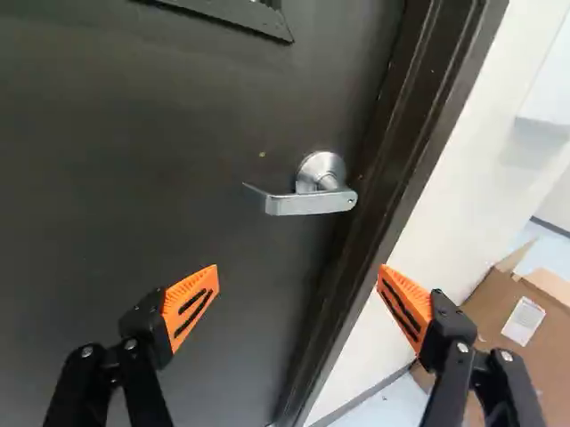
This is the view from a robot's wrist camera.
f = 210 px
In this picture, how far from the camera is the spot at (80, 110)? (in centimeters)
Around 18.0cm
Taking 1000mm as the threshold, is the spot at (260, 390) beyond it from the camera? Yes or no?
No
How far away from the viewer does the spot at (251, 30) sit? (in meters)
Around 0.199m
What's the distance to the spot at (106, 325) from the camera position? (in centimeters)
Around 29.2cm
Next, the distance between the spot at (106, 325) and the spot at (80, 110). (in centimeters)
Around 27.8cm
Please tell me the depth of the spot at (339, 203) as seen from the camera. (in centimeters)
Around 26.0cm
